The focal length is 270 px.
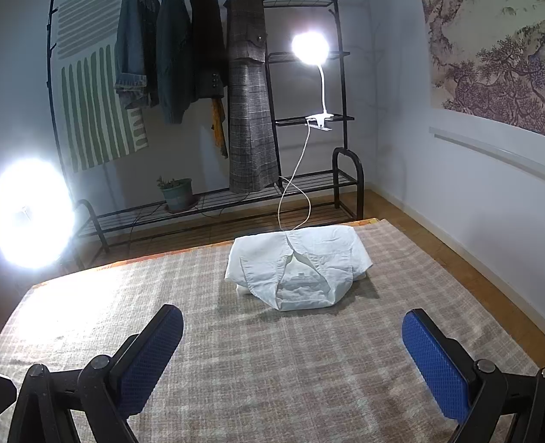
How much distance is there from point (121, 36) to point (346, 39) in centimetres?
123.7

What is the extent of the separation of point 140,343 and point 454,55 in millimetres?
1195

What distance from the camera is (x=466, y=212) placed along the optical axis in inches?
35.27

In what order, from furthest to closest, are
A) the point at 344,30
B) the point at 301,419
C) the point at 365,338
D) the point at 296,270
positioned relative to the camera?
the point at 344,30, the point at 296,270, the point at 365,338, the point at 301,419

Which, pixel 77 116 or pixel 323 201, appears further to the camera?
pixel 323 201

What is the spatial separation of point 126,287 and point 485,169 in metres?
1.186

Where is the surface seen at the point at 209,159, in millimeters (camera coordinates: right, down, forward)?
(-383, -368, 1539)

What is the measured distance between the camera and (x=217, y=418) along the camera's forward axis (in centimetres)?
25.6

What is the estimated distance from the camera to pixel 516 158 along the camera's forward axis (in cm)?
57.1

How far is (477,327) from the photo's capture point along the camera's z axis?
304 millimetres

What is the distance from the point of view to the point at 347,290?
1.392 ft

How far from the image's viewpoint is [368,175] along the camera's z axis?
5.658 ft

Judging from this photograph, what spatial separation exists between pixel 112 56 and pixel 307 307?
1186 mm

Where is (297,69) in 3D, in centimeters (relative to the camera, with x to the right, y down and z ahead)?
(12.9, -87.1, 134.2)

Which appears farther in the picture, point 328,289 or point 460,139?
point 460,139

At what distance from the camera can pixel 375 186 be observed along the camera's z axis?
5.753ft

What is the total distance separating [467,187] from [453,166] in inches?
4.65

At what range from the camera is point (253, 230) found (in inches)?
56.00

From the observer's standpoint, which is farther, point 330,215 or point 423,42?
point 330,215

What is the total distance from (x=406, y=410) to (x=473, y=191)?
0.943 meters

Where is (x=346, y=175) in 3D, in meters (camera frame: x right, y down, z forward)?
(0.379, -0.237, 1.326)

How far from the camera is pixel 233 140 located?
91.1cm

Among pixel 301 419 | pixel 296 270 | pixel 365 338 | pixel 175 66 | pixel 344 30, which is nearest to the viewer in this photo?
pixel 301 419
